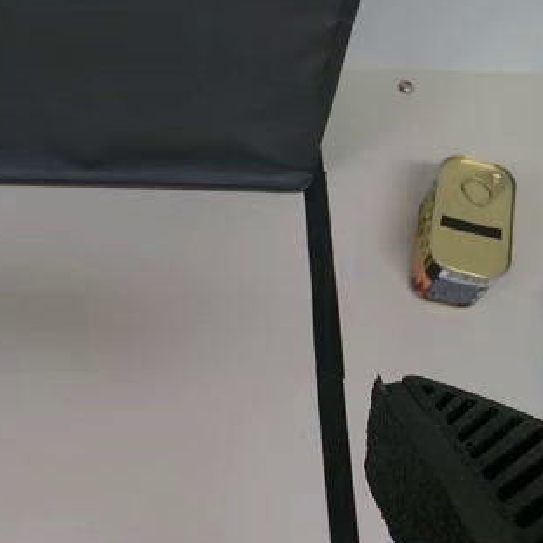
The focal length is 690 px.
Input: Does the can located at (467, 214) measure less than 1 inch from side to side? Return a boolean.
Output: False
